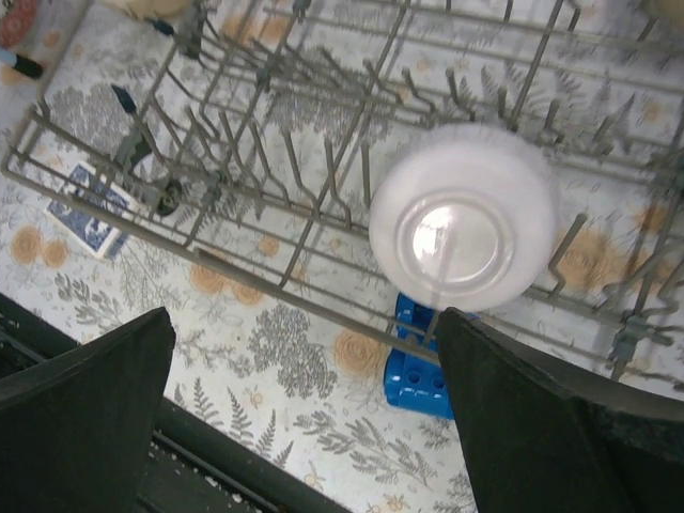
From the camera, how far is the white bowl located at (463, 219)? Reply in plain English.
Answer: The distance from the camera to the white bowl located at (463, 219) comes out to 0.240 m.
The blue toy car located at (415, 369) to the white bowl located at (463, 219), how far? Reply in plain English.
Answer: Going straight from the blue toy car located at (415, 369) to the white bowl located at (463, 219) covers 0.119 m.
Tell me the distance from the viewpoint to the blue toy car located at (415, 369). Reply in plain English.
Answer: The blue toy car located at (415, 369) lies at roughly 0.312 m from the camera.
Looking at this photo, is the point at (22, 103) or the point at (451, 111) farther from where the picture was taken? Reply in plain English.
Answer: As for the point at (22, 103) and the point at (451, 111), the farther away is the point at (22, 103).
